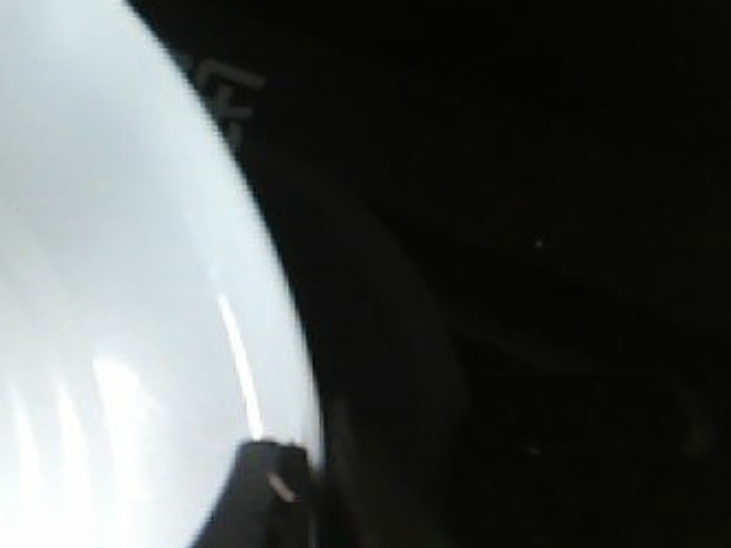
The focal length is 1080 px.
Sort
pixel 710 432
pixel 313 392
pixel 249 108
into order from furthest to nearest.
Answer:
pixel 249 108
pixel 710 432
pixel 313 392

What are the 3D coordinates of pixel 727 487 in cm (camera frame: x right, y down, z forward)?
(5.5, 3.2, 17.1)

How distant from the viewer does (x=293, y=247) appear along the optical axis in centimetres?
19.0

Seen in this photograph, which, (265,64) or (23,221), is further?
(265,64)

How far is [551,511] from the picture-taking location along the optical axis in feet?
0.58

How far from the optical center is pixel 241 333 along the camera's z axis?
11.7 centimetres

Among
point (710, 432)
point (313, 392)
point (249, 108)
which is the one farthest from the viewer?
point (249, 108)

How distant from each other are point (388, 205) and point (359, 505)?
0.316 ft

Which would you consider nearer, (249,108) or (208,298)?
(208,298)

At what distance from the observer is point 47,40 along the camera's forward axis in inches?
4.74

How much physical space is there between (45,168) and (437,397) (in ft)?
0.27

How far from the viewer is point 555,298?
7.08 inches

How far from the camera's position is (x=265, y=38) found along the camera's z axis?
196mm

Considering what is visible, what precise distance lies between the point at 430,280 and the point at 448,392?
0.74 inches

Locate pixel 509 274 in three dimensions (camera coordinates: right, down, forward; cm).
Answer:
(2.4, 0.0, 18.2)

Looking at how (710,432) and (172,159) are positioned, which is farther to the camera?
(710,432)

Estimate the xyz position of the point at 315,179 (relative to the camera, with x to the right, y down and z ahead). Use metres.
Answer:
(-0.009, -0.017, 0.191)

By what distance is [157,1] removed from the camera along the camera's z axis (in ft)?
0.66

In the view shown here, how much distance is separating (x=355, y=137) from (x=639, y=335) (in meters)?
0.06

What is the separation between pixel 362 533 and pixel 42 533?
5.3cm

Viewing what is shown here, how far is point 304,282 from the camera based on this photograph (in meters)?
0.19

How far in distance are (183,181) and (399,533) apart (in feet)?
0.16

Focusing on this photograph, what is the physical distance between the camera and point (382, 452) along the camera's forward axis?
110 mm
